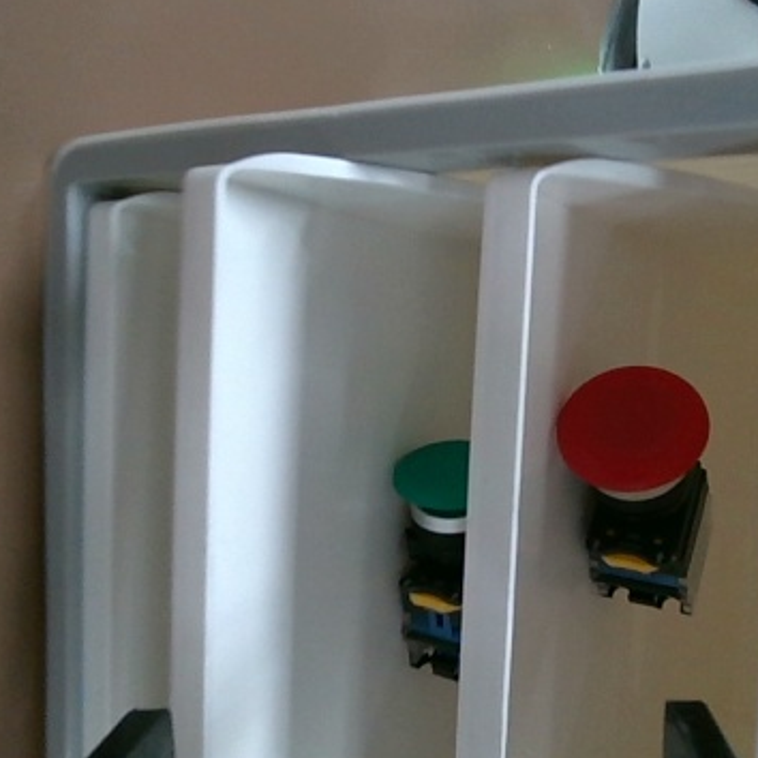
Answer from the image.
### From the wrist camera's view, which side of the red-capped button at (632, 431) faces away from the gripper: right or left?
right

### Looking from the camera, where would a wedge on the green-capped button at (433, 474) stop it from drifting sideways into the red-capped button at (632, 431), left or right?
right

